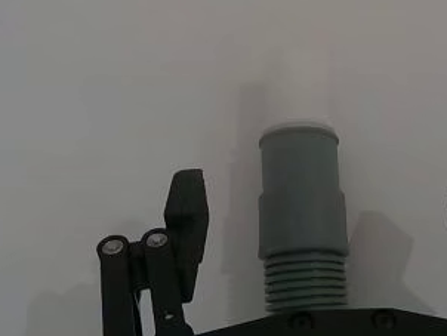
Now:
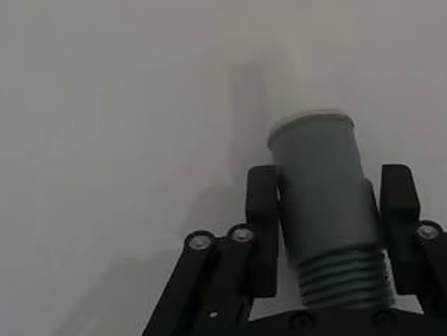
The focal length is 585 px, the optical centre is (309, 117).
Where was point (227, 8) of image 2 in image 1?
[247, 33]
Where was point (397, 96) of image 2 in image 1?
[410, 93]
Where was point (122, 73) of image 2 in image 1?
[160, 102]
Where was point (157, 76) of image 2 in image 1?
[191, 101]
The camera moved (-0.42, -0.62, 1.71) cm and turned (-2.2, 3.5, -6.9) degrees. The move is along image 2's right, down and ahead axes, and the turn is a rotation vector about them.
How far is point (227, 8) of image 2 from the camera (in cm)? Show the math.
Same point in image 1: (247, 33)
Lens distortion: small
Corrected for the turn = (247, 33) rotated by (2.2, -3.5, 6.9) degrees = (222, 0)
Shift in y = 0 - 8 = -8 px, too small to triangulate
Depth by eye ≈ 19.4 cm
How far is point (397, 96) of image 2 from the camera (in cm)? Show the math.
Same point in image 1: (410, 93)
Lens distortion: small
Corrected for the turn = (410, 93) rotated by (2.2, -3.5, 6.9) degrees = (377, 81)
Shift in x = 377 - 397 = -20 px
Pixels from centre = 377 - 309 = 68 px
Depth = (focal length · move right - pixels from centre · move ahead) / shift = (585 · (-0.42) - 68 · 1.71) / (-20) = (-245.7 - 116.28) / (-20) = -361.98 / (-20) = 18.1 cm
